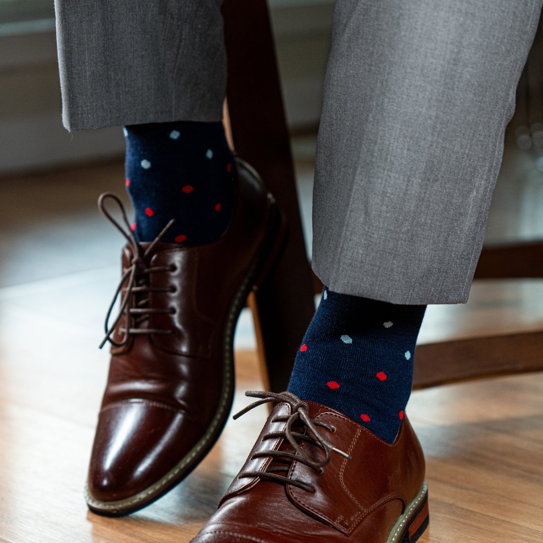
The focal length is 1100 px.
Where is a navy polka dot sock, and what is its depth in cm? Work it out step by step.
Pixel: (360, 359)
Edge pixels: (352, 296), (369, 430)
Apparent size = sqrt((369 - 352)^2 + (430 - 296)^2) = 135 px
Physical size: about 8.6 cm
Depth = focal length * physical size / apparent size = 1100 * 8.6 / 135 = 70.1 cm
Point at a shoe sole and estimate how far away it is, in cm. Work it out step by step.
Pixel: (229, 380)
Edge pixels: (128, 513), (283, 218)
Apparent size = sqrt((283 - 128)^2 + (513 - 218)^2) = 333 px
Physical size: about 24.9 cm
Depth = focal length * physical size / apparent size = 1100 * 24.9 / 333 = 82.3 cm
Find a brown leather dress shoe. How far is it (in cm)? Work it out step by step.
Pixel: (175, 353)
Edge pixels: (113, 513), (246, 165)
Apparent size = sqrt((246 - 113)^2 + (513 - 165)^2) = 373 px
Physical size: about 27.3 cm
Depth = focal length * physical size / apparent size = 1100 * 27.3 / 373 = 80.5 cm
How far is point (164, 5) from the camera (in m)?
0.769
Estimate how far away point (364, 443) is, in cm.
67.3
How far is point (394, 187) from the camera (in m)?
0.626
